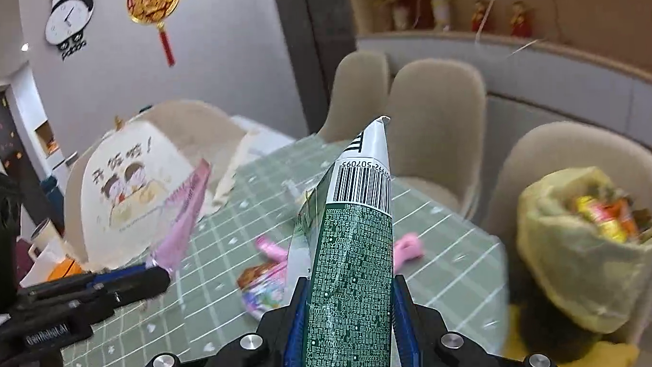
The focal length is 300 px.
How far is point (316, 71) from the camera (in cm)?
177.0
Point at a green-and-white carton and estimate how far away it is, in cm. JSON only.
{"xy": [354, 274], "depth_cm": 10.3}
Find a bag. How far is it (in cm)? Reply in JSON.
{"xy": [584, 245], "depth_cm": 27.5}
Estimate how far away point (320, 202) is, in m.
0.12
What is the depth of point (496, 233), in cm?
51.4
